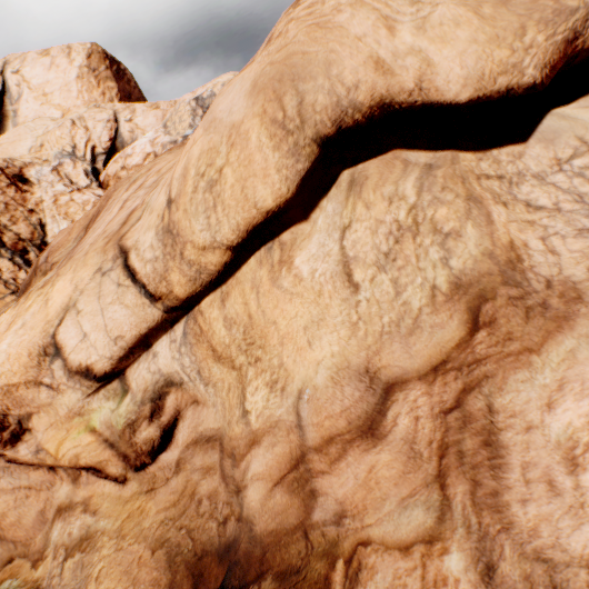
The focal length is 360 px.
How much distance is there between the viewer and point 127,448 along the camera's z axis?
7391 millimetres

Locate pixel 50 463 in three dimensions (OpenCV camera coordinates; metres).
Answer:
(-5.66, 3.91, 7.92)

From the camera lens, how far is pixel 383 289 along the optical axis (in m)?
6.20

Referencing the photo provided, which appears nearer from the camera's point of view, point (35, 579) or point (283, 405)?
point (283, 405)

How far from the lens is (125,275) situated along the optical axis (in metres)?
6.85

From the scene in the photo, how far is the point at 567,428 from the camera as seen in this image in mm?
5034

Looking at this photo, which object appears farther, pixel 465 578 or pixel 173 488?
pixel 173 488

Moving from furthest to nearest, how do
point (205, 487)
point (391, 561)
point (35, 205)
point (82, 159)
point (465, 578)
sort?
point (82, 159) → point (35, 205) → point (205, 487) → point (391, 561) → point (465, 578)

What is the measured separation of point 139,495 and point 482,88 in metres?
10.3

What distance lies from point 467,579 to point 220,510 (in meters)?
4.66

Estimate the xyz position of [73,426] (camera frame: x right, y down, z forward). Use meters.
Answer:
(-4.90, 2.91, 7.61)

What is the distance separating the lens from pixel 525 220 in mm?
6209

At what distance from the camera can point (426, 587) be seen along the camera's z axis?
17.4 feet

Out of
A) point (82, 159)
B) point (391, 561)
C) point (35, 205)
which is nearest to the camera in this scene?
point (391, 561)

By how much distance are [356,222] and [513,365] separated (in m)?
3.22

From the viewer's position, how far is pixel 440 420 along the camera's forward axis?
607 cm

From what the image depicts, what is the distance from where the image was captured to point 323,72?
566cm

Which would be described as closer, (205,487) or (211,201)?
(211,201)

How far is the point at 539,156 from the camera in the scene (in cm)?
659

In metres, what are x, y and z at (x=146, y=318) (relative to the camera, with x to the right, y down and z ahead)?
(-2.96, 0.47, 6.87)

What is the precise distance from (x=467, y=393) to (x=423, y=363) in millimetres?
747

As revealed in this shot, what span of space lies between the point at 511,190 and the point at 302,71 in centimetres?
415

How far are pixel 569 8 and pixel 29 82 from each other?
78.0m
